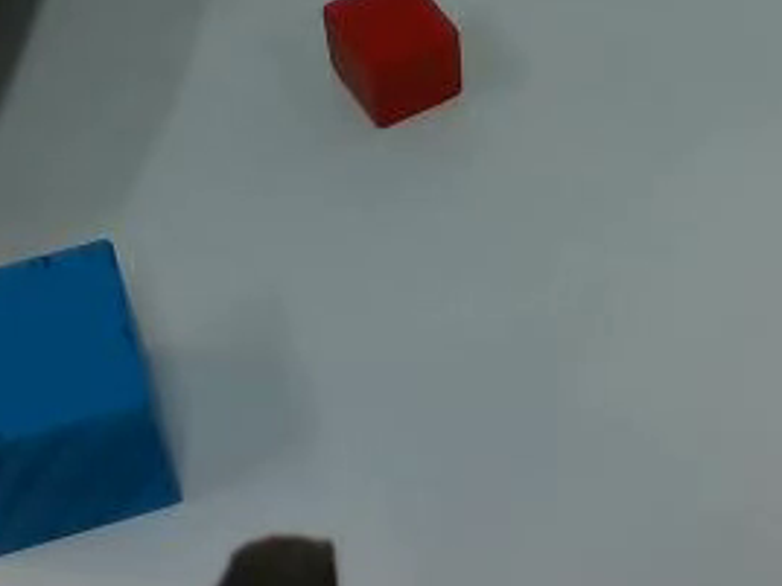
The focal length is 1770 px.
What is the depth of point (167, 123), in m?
0.523
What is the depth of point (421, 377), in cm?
46.1
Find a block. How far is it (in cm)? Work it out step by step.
Position in the image: (39, 377)
Edges: (4, 265), (72, 531)
Size in the image = sqrt((72 - 4)**2 + (531 - 265)**2) = 275 px
Actual size ~ 6.7 cm
Depth = focal length * actual size / size in the image = 1770 * 6.7 / 275 = 43.1 cm
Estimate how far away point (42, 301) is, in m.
0.421
